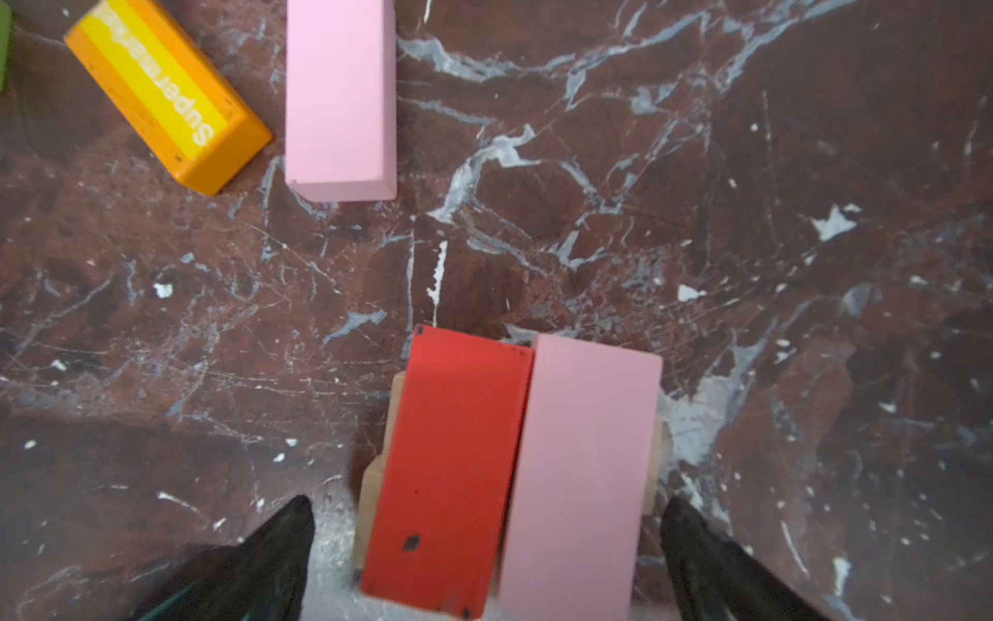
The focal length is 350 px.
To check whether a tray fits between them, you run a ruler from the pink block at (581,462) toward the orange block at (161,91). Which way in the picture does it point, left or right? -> Left.
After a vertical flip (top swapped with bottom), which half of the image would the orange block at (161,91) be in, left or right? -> Left.
